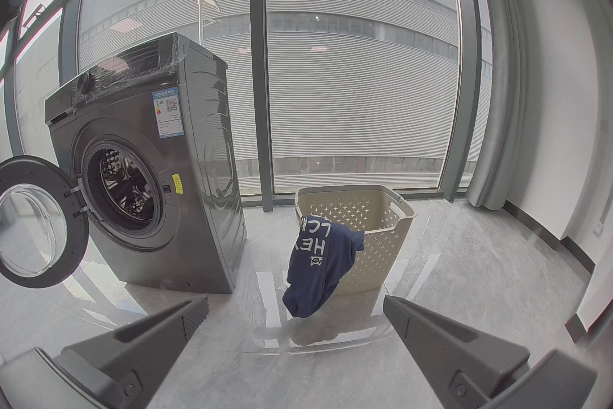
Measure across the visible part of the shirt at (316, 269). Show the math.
Real span ≈ 16.0 cm
Edges: (289, 261), (343, 277)
Span in the image = √((343 − 289)² + (277 − 261)²) = 56 px
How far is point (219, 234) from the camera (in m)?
0.584
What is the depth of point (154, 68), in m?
0.299
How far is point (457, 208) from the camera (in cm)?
122.0
